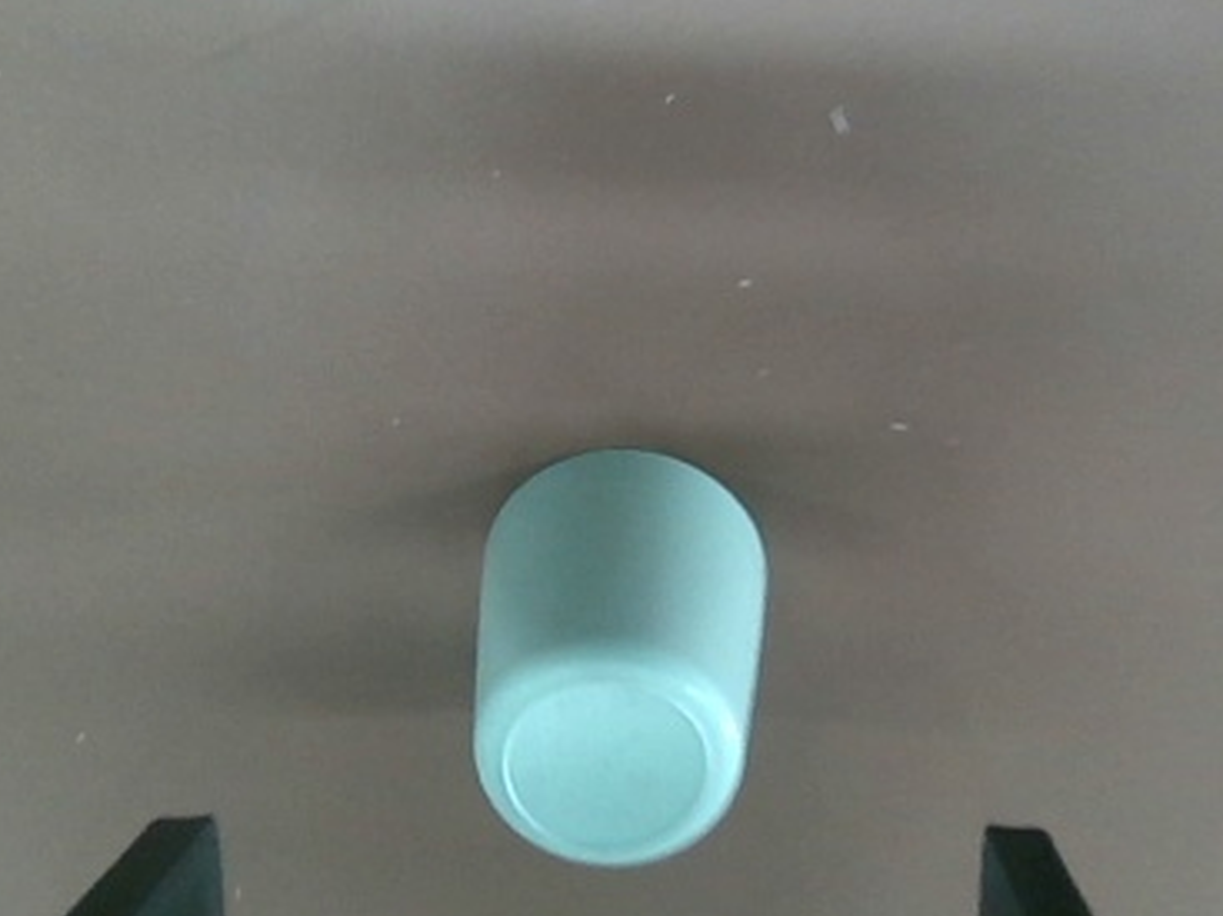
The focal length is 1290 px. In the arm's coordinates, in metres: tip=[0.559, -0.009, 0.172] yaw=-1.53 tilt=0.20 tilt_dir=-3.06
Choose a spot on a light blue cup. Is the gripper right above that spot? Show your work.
Light blue cup: at (621, 601)
Spot straight below the gripper: (645, 409)
Gap right in the image ≈ -0.004 m
Gap up in the image ≈ -0.024 m
Image right, in the arm's axes = (cos(yaw), sin(yaw)) = (cos(-1.53), sin(-1.53)) = (0.041, -0.999)
Image up, in the arm's axes = (-sin(yaw), cos(yaw)) = (0.999, 0.041)
Move = gap right · image right + gap up · image up = -0.004 · (0.041, -0.999) + (-0.024) · (0.999, 0.041) = (-0.024, 0.003) m
Goal = tip + move = (0.559, -0.009) + (-0.024, 0.003) = (0.535, -0.006) m
Distance to move = √((-0.024)² + 0.003²) = 0.024 m
Lined up (within 0.02 m)? 0.024 ≥ 0.02, so no
